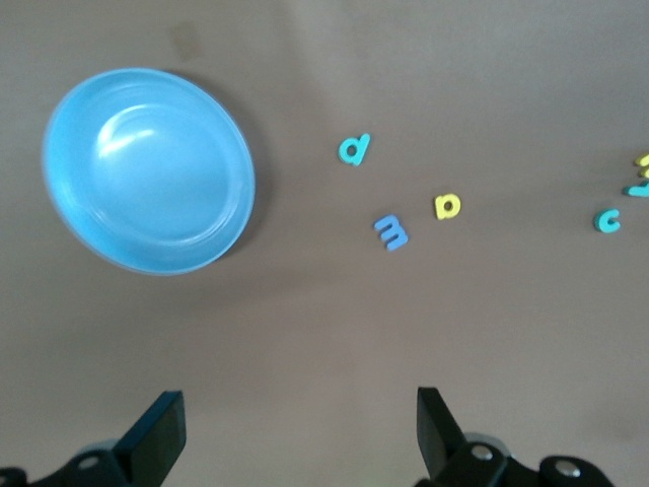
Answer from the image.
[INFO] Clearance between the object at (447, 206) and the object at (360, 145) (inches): 3.4 in
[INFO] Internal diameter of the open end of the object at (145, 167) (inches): 7.4 in
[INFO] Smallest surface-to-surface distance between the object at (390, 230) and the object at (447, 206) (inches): 1.4 in
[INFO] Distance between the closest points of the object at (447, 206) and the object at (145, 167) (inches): 7.2 in
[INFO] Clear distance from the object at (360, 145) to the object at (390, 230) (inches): 2.5 in
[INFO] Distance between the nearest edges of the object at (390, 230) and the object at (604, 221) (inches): 7.9 in
